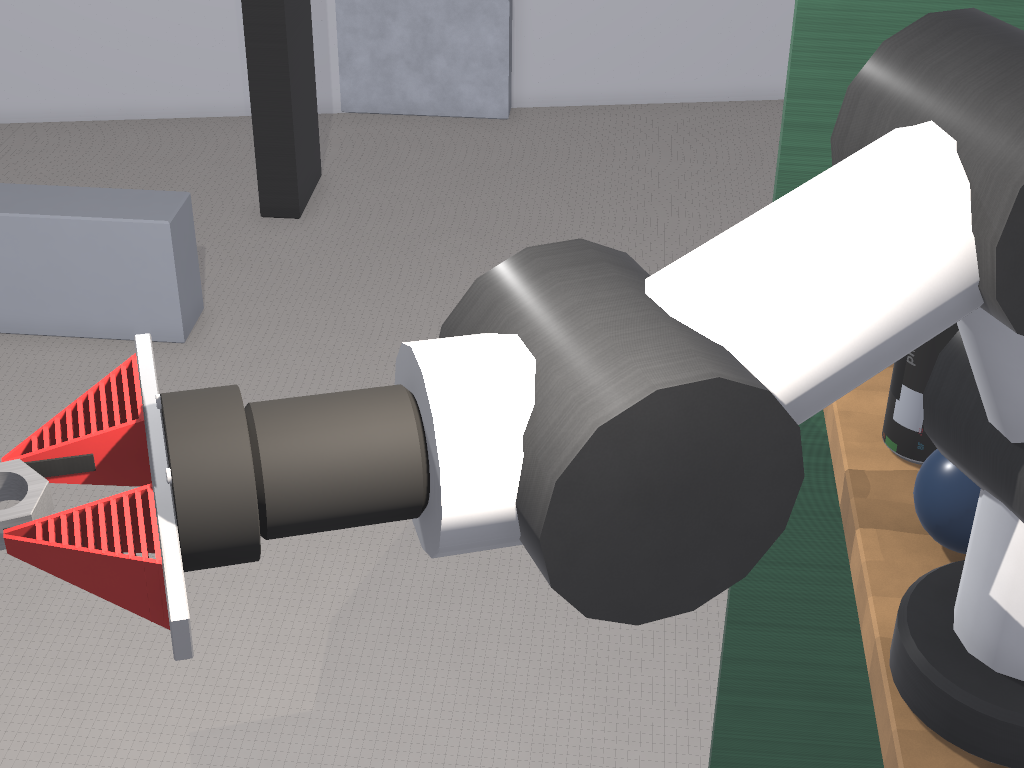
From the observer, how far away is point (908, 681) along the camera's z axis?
2.357 feet

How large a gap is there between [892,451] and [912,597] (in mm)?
184

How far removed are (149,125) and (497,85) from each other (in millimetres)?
878

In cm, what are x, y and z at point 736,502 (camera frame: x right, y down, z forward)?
(7.5, 4.0, 48.8)

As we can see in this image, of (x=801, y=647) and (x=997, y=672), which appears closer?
(x=997, y=672)

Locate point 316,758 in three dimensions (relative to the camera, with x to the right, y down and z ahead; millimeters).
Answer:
(-248, 475, 1843)

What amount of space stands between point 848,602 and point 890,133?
3.553 ft

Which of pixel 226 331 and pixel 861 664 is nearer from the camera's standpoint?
pixel 861 664

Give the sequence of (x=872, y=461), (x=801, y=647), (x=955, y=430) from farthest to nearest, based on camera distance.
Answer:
(x=801, y=647)
(x=872, y=461)
(x=955, y=430)

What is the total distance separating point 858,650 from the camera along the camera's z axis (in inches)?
62.69

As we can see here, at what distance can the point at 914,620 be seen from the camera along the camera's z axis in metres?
0.73

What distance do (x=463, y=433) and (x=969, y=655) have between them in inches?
14.09

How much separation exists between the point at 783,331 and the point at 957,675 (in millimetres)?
281

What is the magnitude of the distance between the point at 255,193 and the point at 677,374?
2942mm

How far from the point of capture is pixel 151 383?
50.1 cm

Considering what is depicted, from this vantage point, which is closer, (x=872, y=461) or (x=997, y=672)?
(x=997, y=672)

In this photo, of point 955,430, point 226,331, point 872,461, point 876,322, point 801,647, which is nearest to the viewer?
point 876,322

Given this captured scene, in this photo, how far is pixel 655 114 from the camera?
373.4cm

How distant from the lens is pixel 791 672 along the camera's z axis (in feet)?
5.31

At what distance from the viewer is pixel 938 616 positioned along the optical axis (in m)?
0.73

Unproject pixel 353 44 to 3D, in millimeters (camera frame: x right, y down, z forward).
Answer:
(-395, -847, 3623)

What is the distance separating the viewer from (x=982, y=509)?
26.90 inches

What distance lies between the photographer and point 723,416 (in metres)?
0.47
